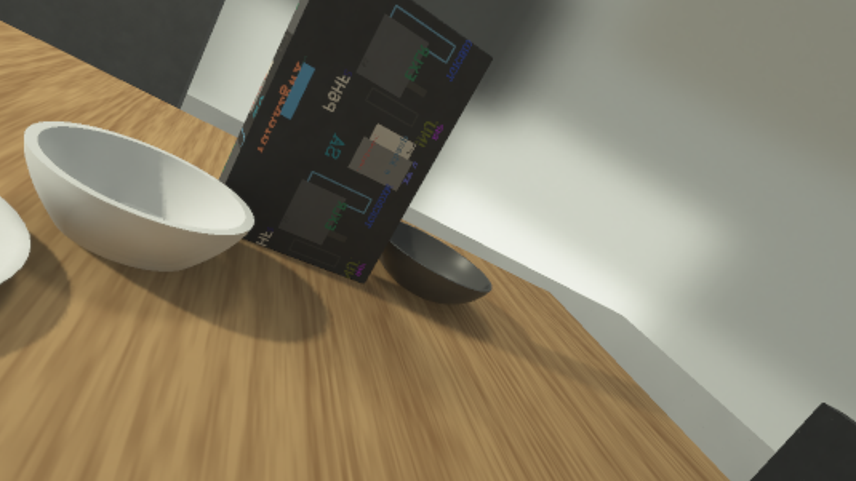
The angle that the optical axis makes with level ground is 12 degrees.
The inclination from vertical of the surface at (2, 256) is 66 degrees.
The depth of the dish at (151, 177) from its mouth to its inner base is 2.9 cm.
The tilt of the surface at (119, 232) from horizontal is 63 degrees.
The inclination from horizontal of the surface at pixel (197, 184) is 70 degrees.
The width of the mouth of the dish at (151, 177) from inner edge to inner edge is 9.5 cm.
